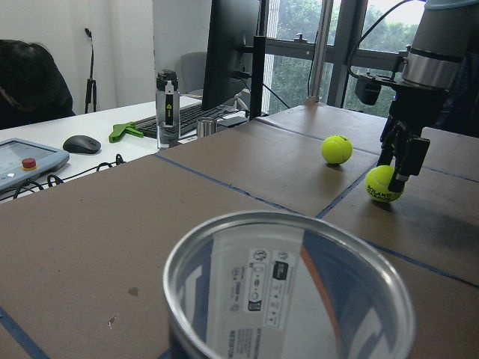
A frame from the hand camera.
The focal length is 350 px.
What does the yellow felt Wilson-marked tennis ball near (x=337, y=149) measure across?
=> 0.065 m, roughly.
How much distance separates the camera from the yellow felt Wilson-marked tennis ball near (x=337, y=149)?
=> Its depth is about 0.756 m.
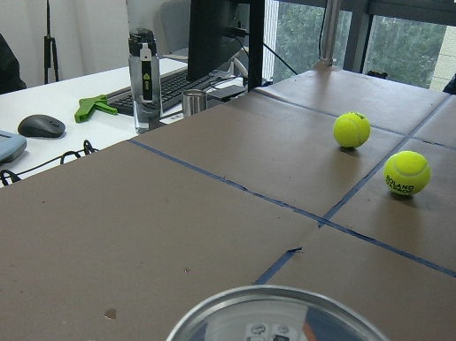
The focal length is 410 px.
How much distance separates the camera from the yellow felt Wilson-marked tennis ball near (x=406, y=168)?
=> Its depth is about 0.609 m.
